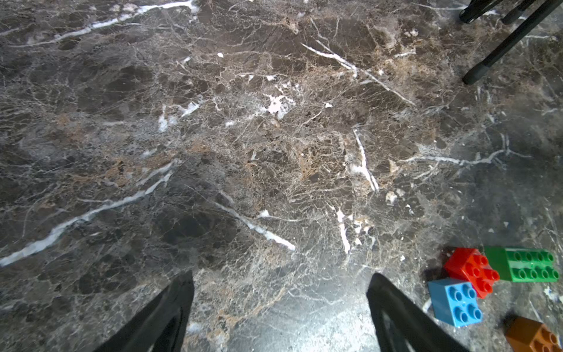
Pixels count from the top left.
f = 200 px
The distance separating the blue brick from the fingertips is 19.9 cm.
